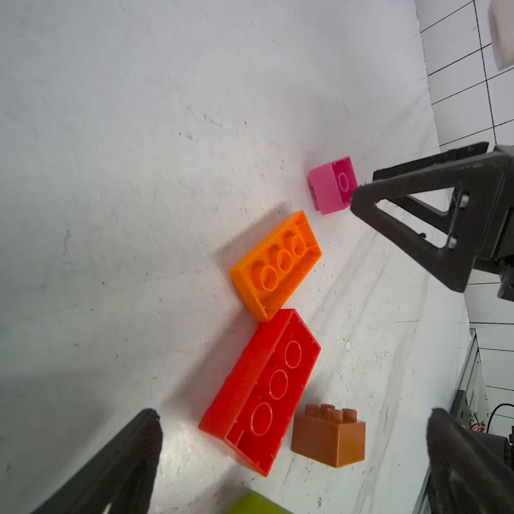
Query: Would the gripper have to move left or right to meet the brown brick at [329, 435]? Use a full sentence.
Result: For alignment with the brown brick at [329, 435], the direction of travel is right.
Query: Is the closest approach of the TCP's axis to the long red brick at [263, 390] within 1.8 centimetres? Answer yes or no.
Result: no
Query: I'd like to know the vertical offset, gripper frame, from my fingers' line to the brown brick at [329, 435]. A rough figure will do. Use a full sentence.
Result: To bring the jaws onto the brown brick at [329, 435] vertically in the wrist view, the gripper should travel 6 centimetres down.
